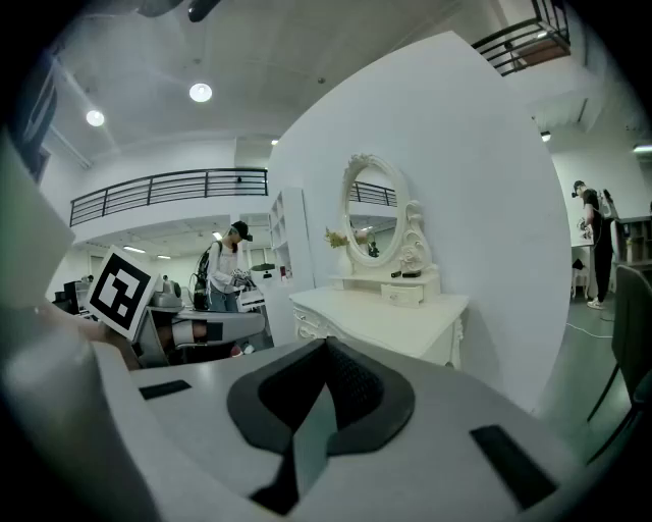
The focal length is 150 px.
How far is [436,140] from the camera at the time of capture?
1.643 feet

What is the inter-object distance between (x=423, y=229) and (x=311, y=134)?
1633 mm

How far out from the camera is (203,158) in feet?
9.980

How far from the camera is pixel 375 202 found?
2.987 ft

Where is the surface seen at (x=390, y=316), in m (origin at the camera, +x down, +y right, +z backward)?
(0.189, 0.215, -0.485)

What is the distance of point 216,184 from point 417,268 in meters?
4.387

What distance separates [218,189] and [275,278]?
263.9cm

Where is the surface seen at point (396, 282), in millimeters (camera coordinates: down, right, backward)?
(92, 289, -607)

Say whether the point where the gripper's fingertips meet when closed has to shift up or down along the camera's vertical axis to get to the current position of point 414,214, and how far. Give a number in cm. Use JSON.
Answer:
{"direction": "up", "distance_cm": 26.3}

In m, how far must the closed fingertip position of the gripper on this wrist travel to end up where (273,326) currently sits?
1.779

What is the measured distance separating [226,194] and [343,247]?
12.123 ft

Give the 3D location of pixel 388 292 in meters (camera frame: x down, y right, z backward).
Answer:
(0.126, 0.247, -0.591)

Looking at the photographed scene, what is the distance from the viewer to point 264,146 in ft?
12.640

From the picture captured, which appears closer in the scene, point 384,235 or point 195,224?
point 384,235

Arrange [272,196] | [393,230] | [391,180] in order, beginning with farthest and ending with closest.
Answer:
1. [272,196]
2. [393,230]
3. [391,180]

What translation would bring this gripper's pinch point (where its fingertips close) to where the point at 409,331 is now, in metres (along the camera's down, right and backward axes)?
(0.137, 0.226, -0.258)

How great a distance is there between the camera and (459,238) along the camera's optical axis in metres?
0.513

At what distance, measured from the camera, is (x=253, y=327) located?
15.5cm

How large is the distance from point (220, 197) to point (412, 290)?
402.9cm

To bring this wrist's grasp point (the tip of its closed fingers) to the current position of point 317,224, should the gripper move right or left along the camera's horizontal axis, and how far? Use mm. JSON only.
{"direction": "left", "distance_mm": 95}

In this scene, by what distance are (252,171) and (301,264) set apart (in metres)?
3.371

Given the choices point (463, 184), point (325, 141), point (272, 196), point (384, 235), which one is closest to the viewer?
point (463, 184)

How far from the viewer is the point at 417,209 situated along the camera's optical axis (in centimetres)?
62.2

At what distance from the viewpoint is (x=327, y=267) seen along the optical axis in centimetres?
145.6

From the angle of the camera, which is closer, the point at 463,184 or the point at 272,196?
the point at 463,184

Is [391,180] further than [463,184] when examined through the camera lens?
Yes

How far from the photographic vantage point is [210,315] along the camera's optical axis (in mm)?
131
